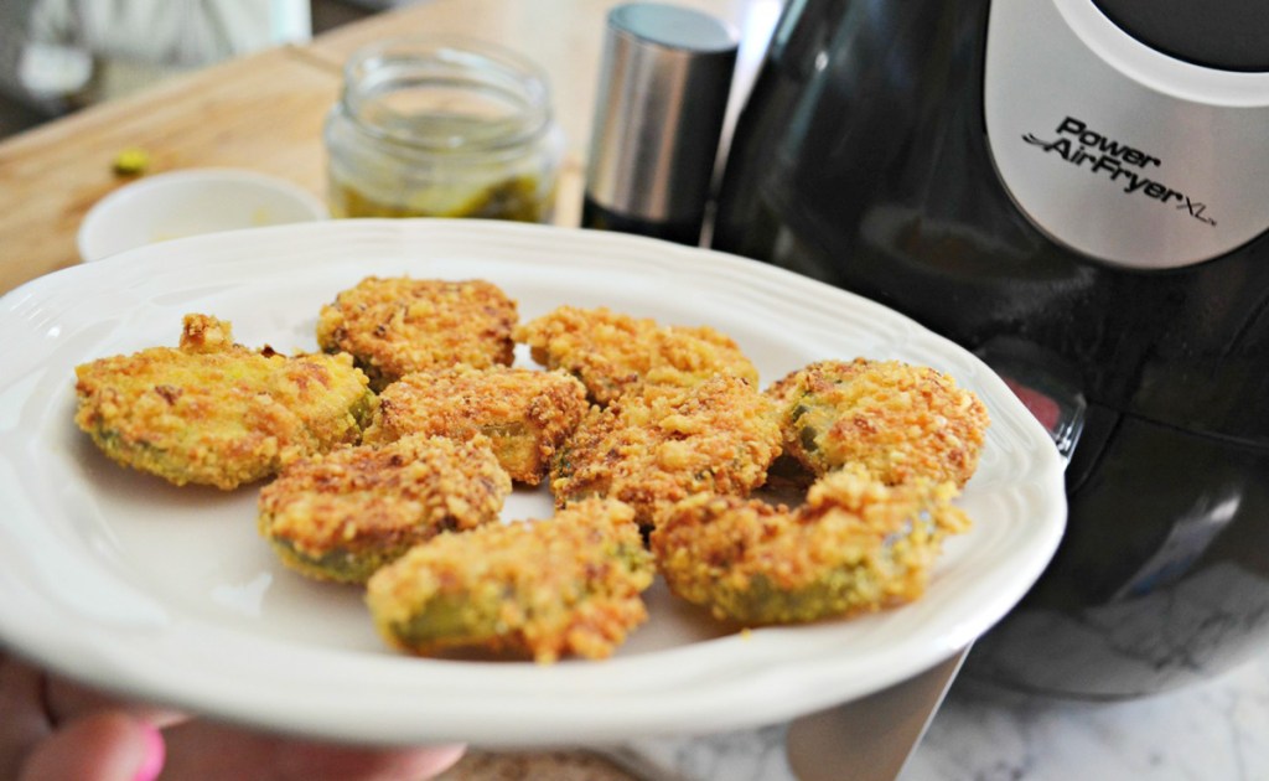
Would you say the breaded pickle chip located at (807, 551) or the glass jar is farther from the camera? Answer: The glass jar.
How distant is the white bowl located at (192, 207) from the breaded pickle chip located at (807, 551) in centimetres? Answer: 26.9 cm.
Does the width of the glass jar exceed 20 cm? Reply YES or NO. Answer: NO.
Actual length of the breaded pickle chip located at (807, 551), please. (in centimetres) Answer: 6.1 cm.
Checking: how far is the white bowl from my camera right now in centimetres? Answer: 48.3 cm.
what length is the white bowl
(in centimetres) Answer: 7.4 cm.
